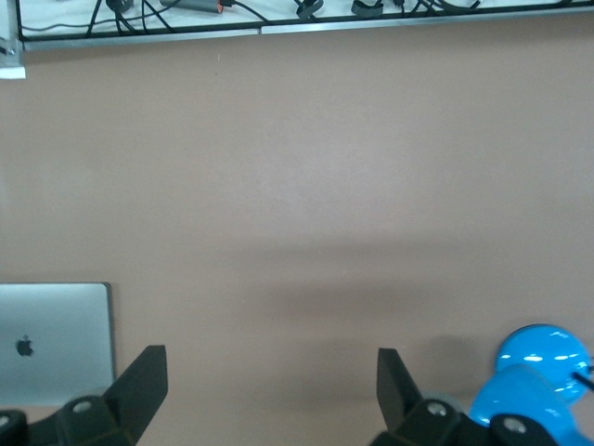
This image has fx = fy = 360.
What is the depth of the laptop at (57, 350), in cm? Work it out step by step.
True span ~ 21.1 cm
Endpoints: (57, 283), (57, 405)
Apparent span = 405 - 283 = 122 px
Depth = focal length * true span / apparent span = 360 * 21.1 / 122 = 62.3 cm
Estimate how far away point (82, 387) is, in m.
0.605
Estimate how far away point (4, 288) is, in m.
0.603
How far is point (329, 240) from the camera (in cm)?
57.3
